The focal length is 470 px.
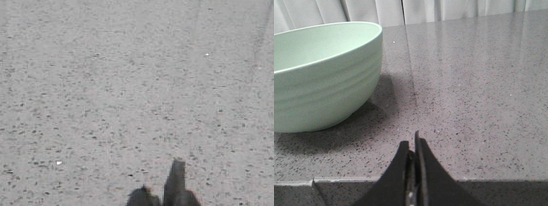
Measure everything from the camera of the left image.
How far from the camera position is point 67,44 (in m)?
0.379

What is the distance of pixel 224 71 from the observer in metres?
0.368

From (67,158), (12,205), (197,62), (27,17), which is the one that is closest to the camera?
(12,205)

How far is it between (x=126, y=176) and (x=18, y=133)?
2.60 inches

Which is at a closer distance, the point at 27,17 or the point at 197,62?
the point at 197,62

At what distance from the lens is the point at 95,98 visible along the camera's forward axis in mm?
307

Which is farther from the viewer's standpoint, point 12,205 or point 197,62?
point 197,62

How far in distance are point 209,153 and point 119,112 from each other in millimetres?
63

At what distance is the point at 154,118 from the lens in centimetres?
29.1

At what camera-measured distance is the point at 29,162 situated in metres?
0.240

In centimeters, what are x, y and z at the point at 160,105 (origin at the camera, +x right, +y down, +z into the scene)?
(1.5, 0.2, 30.7)

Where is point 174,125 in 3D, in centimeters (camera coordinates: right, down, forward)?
(2.3, 1.4, 28.7)

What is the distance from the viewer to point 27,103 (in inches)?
11.48

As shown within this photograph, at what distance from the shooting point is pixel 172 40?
0.417 m

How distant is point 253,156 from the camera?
26.6cm

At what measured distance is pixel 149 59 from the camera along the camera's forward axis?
37.2 cm

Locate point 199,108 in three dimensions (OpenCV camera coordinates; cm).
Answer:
(4.1, 0.4, 30.9)

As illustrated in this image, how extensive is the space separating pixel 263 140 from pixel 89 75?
0.129m

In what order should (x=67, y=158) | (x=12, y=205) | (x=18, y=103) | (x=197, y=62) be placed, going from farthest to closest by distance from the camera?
(x=197, y=62) → (x=18, y=103) → (x=67, y=158) → (x=12, y=205)

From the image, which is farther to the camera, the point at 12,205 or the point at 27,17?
the point at 27,17

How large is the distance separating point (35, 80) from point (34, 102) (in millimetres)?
29

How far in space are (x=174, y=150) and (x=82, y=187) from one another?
6.0 cm
